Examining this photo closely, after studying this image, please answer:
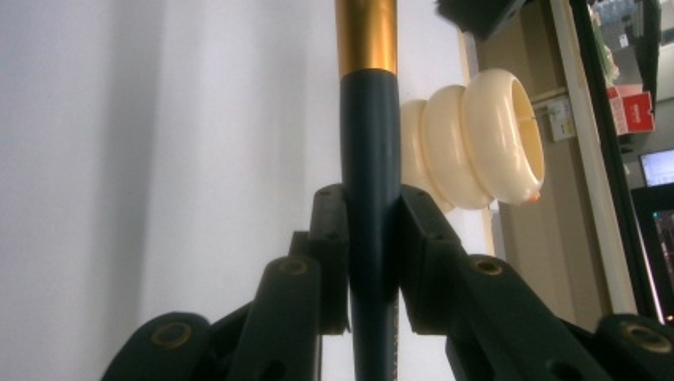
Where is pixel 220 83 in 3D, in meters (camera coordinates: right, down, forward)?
(-0.059, -0.055, 0.176)

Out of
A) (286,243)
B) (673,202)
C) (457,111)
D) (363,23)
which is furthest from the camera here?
(673,202)

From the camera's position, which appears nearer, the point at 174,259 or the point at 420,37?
the point at 174,259

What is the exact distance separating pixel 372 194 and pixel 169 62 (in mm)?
126

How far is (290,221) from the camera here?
203 mm

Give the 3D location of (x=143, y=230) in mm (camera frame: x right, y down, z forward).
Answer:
(-78, 17, 140)

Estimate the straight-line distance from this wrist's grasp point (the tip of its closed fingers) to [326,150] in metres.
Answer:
0.129

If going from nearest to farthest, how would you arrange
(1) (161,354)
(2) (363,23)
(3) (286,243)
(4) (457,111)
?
(1) (161,354)
(2) (363,23)
(3) (286,243)
(4) (457,111)

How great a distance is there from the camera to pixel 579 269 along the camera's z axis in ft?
4.613

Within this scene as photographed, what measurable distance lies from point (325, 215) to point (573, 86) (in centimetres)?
152.0

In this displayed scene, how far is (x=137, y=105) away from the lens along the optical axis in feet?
0.471

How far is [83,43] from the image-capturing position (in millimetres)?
131

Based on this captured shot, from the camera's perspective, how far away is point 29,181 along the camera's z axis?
0.114 metres

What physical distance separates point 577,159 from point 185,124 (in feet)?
5.344

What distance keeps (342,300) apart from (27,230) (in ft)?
0.357

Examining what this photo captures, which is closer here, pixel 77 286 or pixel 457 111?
pixel 77 286

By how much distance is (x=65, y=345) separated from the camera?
0.116 metres

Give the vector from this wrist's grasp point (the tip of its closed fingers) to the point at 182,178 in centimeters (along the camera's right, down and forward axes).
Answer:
(-7.8, -1.2, 4.2)

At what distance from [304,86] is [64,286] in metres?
0.165

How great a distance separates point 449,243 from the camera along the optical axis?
71 millimetres

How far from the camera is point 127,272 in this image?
0.133m

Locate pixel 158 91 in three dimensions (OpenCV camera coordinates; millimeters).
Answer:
(-78, -43, 151)

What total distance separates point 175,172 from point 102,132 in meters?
0.031

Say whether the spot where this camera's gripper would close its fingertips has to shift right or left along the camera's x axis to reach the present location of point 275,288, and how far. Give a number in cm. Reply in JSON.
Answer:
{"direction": "left", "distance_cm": 1.9}

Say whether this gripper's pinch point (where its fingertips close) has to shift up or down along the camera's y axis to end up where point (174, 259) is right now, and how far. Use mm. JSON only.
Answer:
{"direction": "down", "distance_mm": 23}

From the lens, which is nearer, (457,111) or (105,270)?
(105,270)

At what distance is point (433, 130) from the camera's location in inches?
9.73
